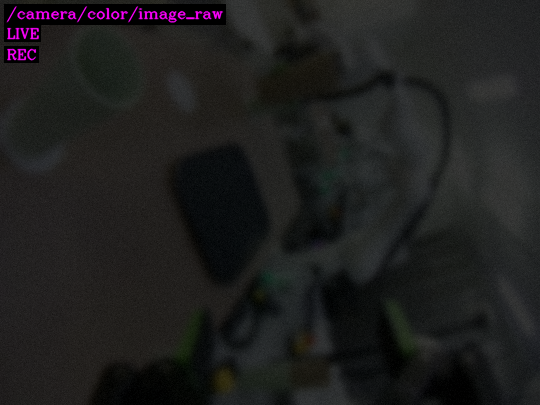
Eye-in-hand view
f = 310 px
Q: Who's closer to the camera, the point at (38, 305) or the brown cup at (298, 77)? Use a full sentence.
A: Between the brown cup at (298, 77) and the point at (38, 305), the nearer to the camera turns out to be the point at (38, 305).
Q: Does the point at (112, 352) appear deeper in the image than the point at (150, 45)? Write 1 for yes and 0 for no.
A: 0
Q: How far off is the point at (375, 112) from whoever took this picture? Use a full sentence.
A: In this image, the depth of the point at (375, 112) is roughly 495 cm.
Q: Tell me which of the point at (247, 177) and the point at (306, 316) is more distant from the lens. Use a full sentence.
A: In terms of distance to the camera, between the point at (247, 177) and the point at (306, 316) the larger belongs to the point at (306, 316).
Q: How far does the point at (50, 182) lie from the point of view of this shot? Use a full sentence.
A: The point at (50, 182) appears at a camera distance of 30 cm.
